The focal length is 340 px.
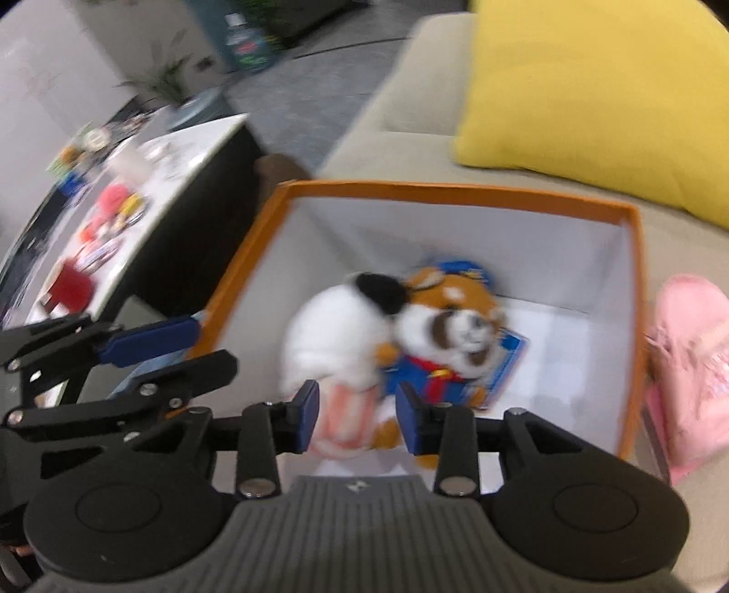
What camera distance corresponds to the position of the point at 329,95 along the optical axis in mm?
1348

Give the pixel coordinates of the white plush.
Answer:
[337,338]

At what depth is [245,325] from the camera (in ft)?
0.656

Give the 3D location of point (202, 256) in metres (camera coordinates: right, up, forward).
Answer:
(-0.340, 0.112, 0.652)

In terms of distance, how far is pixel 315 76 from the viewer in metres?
1.535

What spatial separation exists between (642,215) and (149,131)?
2.199 metres

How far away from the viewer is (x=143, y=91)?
60.53 inches

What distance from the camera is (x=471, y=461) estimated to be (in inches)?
2.63

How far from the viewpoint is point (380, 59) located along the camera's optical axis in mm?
1408

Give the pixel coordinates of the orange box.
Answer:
(456, 189)

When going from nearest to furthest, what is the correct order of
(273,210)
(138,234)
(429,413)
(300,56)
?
(429,413) → (273,210) → (138,234) → (300,56)

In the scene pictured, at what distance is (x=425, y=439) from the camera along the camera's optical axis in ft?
0.279

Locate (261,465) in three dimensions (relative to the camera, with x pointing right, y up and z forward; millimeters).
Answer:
(-21, -32, 62)

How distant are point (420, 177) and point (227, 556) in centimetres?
37.5

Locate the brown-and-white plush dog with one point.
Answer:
(456,319)

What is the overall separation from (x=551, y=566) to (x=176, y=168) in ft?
2.622

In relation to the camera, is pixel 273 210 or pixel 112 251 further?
pixel 112 251

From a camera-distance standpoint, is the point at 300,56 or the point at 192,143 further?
the point at 300,56

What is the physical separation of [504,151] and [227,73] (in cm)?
274.6

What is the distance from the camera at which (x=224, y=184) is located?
63.7 centimetres
